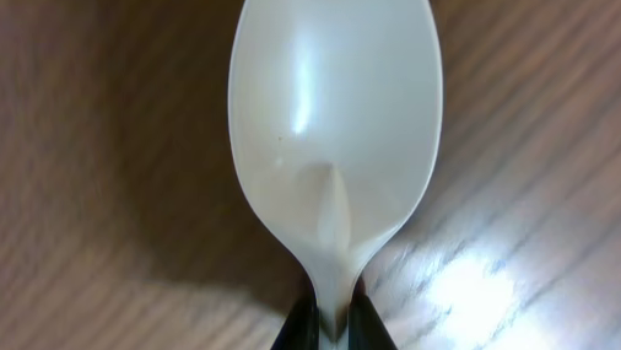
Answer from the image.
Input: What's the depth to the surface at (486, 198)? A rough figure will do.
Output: Depth: 8 cm.
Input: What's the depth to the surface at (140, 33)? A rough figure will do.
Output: Depth: 8 cm.
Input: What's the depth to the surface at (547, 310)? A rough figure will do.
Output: Depth: 9 cm.
